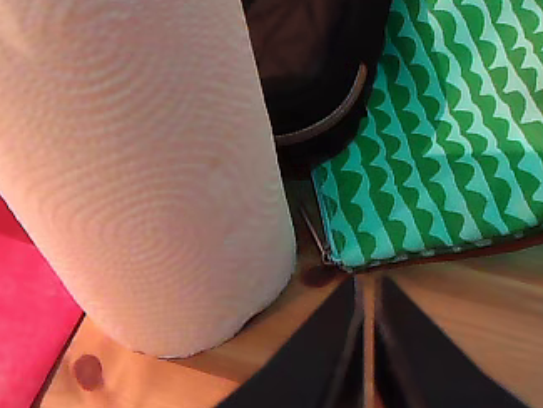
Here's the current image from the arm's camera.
From the camera's viewpoint, the closer of the green pouch at 495,87 and the roll at 79,56 is the roll.
From the camera's viewpoint, the closer of pixel 236,107 and pixel 508,147 is pixel 236,107.
From the camera's viewpoint, the closer of pixel 477,37 and pixel 436,199 is pixel 436,199.
